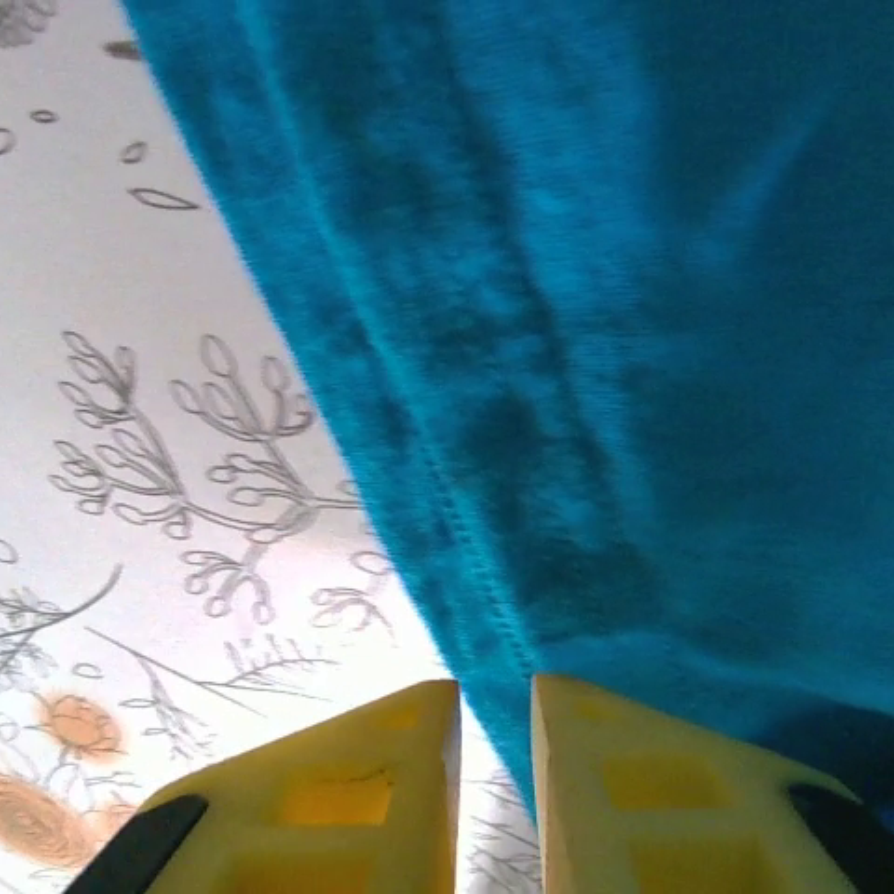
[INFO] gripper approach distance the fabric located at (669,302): 0.9 cm
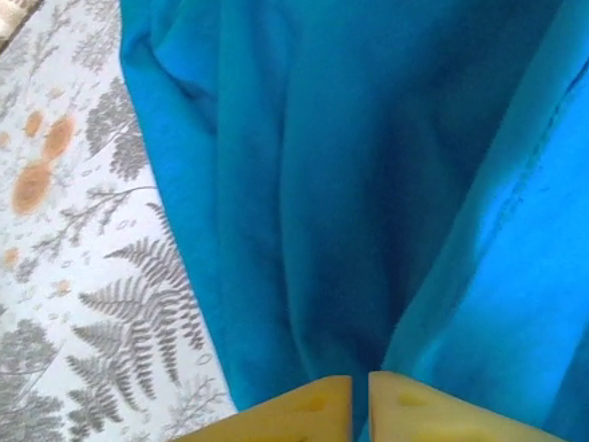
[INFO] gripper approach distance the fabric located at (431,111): 15.7 cm
